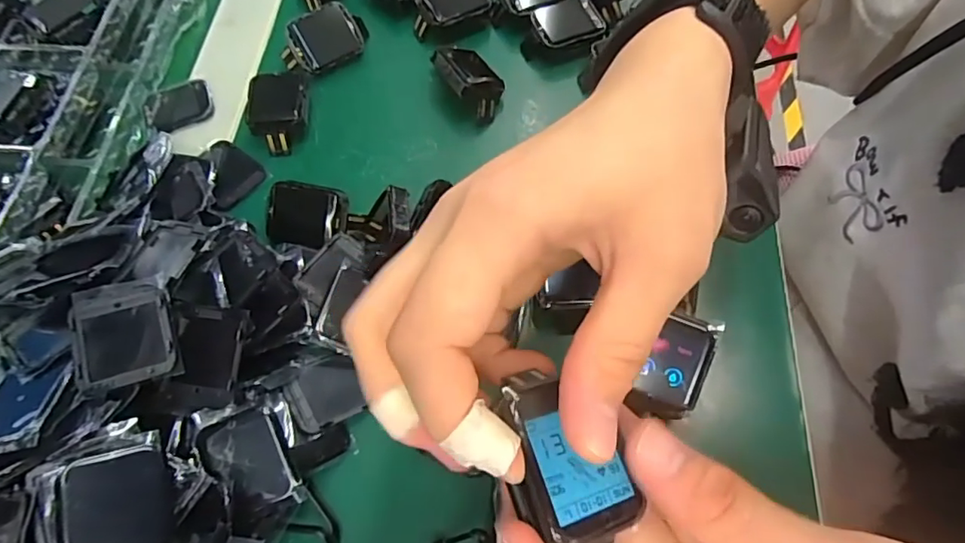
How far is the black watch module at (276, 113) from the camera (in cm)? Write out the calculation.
Endpoints: (276, 73), (276, 155)
True span ≈ 4.7 cm
Span in pixels = 155 − 73 = 82 px
Focal length ≈ 540 px
Distance = focal length × true span ÷ span in pixels = 540 × 4.7 ÷ 82 = 31.0 cm
